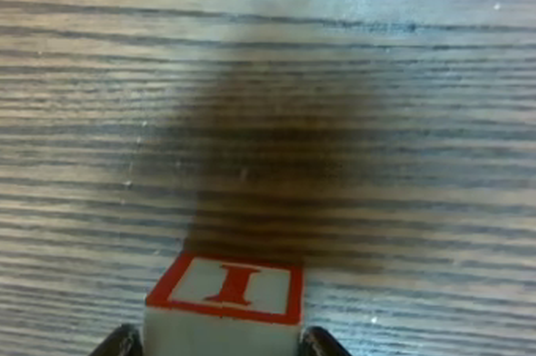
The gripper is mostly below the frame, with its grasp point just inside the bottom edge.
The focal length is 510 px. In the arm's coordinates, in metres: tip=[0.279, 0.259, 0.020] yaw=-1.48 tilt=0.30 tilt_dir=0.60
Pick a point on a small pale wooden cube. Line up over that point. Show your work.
Small pale wooden cube: at (226, 284)
Going straight down, the gripper lands at: (216, 354)
Gap right in the image ≈ 0.000 m
Gap up in the image ≈ 0.009 m
Image right, in the arm's axes = (cos(yaw), sin(yaw)) = (cos(-1.48), sin(-1.48)) = (0.091, -0.996)
Image up, in the arm's axes = (-sin(yaw), cos(yaw)) = (0.996, 0.091)
Move = gap right × image right + gap up × image up = 0.000 × (0.091, -0.996) + 0.009 × (0.996, 0.091) = (0.009, 0.001) m
Goal = tip + move = (0.279, 0.259) + (0.009, 0.001) = (0.288, 0.260) m
Length of the move = √(0.009² + 0.001²) = 0.009 m
Already lined up (within 0.02 m)? 0.009 < 0.02, so yes
